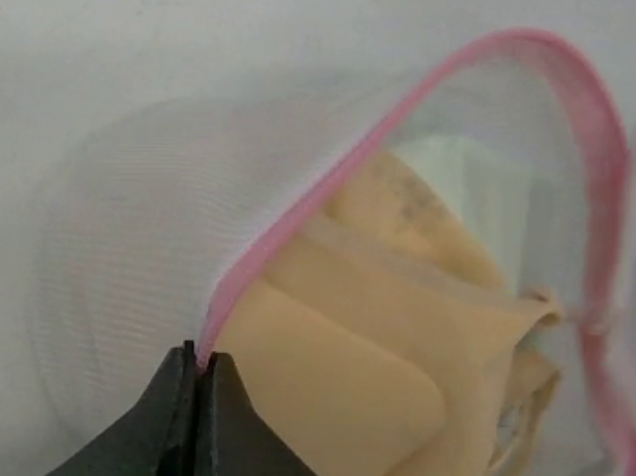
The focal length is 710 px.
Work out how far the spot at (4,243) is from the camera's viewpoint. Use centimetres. Its depth is about 25.9 centimetres.
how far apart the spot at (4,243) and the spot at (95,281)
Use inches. Just about 1.5 inches.
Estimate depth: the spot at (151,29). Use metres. Close to 0.316 metres.
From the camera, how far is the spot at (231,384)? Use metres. Approximately 0.120 metres.
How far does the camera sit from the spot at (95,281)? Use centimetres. It's roughly 27.4 centimetres from the lens.
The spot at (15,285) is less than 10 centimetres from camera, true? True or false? False
